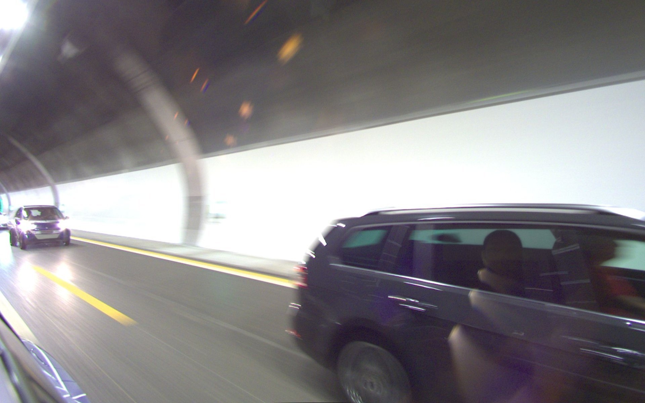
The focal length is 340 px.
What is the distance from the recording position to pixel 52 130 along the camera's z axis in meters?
18.2

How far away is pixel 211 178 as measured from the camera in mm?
11425

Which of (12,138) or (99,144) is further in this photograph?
(12,138)

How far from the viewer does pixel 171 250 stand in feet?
34.1

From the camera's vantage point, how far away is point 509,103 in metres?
5.38

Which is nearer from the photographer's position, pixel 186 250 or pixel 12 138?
pixel 186 250

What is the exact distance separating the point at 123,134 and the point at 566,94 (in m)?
15.3

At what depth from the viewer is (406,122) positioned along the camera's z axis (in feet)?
21.4

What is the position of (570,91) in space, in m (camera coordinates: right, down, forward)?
(3.67, -1.54, 4.86)

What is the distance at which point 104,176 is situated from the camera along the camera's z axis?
1796 centimetres

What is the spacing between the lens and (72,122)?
16102 millimetres

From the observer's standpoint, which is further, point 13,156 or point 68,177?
point 13,156

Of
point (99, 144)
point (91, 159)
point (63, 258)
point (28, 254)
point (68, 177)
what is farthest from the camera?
point (68, 177)

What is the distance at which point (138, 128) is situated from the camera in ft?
43.1

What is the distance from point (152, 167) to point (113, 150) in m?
3.21

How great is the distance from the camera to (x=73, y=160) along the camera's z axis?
19889 mm

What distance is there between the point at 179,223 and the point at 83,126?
7.68 metres

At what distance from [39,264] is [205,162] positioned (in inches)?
205

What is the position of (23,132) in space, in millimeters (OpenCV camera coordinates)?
(-18287, -4083, 20866)

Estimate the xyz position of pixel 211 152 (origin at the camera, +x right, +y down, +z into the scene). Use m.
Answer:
(-3.48, -1.52, 11.04)

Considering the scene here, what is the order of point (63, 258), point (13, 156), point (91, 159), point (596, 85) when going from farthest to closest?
1. point (13, 156)
2. point (91, 159)
3. point (63, 258)
4. point (596, 85)

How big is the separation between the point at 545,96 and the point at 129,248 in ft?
39.9

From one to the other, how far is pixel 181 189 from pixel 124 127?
3749 millimetres
